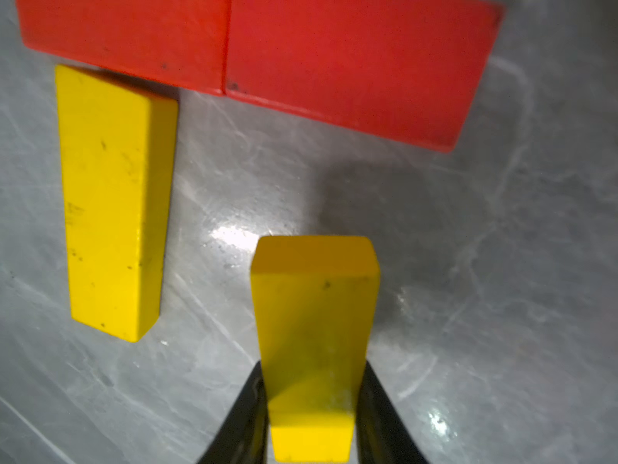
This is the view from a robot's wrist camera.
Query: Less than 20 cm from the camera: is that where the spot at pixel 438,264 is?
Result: Yes
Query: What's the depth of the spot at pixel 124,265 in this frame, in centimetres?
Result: 9 cm.
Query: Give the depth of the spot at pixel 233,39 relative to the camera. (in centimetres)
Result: 6 cm.
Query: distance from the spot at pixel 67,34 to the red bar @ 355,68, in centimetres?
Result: Close to 8 cm.
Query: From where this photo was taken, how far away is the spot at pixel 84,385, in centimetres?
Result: 14 cm, roughly.
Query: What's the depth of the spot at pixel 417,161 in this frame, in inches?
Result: I'd say 3 in.
